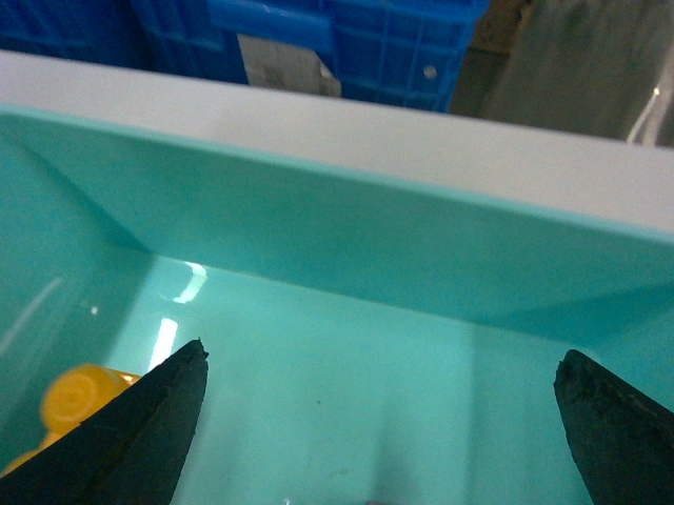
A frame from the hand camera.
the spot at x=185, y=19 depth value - 36.9 centimeters
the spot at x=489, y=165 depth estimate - 30.2 centimeters
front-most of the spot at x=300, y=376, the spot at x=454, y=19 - the spot at x=300, y=376
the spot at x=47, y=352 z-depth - 22.1 centimeters
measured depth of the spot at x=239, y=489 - 19.7 centimeters
